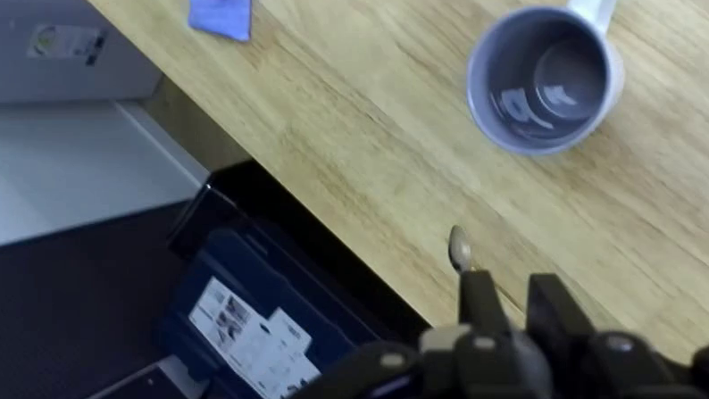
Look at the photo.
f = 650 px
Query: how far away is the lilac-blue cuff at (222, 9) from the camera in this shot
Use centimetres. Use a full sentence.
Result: The distance between the lens and the lilac-blue cuff at (222, 9) is 60.8 cm.
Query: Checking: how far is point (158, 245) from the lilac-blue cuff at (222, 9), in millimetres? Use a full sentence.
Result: Measured in 3D, the distance from point (158, 245) to the lilac-blue cuff at (222, 9) is 744 mm.
